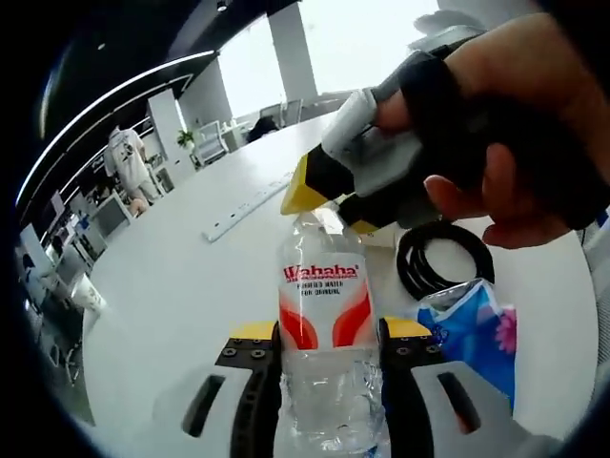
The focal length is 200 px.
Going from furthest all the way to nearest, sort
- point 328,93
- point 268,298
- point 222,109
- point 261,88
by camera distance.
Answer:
point 222,109, point 261,88, point 328,93, point 268,298

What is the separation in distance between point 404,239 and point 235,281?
191 mm

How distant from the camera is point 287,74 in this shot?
223.4 centimetres

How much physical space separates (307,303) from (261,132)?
2.56 metres

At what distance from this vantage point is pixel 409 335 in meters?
0.08

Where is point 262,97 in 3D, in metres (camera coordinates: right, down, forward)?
(-1.057, -2.358, 2.766)

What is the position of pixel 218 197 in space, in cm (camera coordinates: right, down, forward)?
(-24.4, -8.6, 41.6)

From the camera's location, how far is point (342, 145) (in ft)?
0.27

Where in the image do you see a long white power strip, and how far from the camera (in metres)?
[246,205], 0.349 metres

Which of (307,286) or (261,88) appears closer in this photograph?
(307,286)

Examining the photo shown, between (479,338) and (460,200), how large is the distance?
0.10 m

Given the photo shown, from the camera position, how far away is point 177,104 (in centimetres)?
354.8

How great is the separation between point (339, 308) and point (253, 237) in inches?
8.56

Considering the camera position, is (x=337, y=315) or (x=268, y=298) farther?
(x=268, y=298)

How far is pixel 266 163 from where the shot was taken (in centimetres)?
52.6

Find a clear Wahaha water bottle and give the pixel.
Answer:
(324, 315)

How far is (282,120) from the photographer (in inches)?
81.57

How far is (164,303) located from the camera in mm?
200

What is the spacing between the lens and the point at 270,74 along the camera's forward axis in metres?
2.39
